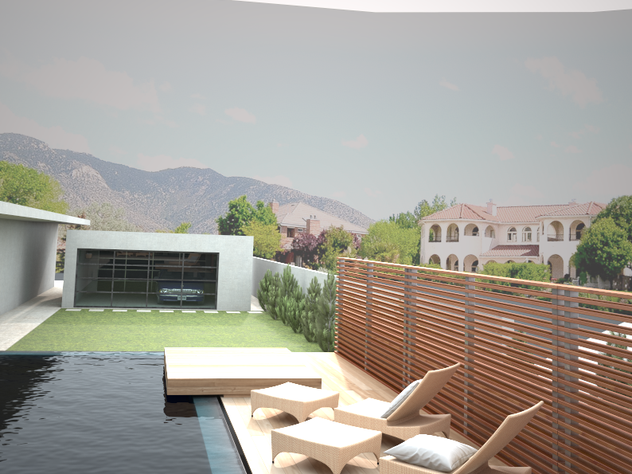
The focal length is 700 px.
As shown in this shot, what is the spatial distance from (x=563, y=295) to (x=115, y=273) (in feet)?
71.4

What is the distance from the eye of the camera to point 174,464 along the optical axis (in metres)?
6.56

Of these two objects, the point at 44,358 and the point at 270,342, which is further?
the point at 270,342

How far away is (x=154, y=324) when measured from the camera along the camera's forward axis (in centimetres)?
2138

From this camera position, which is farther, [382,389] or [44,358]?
[44,358]

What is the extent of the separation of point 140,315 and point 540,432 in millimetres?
18953

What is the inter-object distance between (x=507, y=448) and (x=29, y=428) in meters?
4.86

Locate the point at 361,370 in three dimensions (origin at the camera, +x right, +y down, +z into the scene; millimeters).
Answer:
(722, 2115, 11512)

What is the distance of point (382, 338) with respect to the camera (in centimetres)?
1075

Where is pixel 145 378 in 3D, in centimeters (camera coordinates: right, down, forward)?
(-244, 201, 1021)

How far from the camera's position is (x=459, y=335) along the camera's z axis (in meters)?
8.01

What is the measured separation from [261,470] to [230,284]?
66.4ft

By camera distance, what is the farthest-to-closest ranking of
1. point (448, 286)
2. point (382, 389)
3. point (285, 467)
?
point (382, 389) → point (448, 286) → point (285, 467)

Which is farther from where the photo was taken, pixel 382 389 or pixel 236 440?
pixel 236 440

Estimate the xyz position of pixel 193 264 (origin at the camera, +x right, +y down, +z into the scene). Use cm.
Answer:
(-457, 100, 2635)

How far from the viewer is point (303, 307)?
2074cm

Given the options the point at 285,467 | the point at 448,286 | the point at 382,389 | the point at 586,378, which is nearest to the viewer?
the point at 586,378

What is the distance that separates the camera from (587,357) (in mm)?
5722

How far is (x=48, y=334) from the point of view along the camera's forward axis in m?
18.3

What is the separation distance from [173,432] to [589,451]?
4.05m

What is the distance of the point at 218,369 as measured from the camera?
9817 millimetres

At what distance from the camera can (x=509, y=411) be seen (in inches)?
281

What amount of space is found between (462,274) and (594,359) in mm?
2434
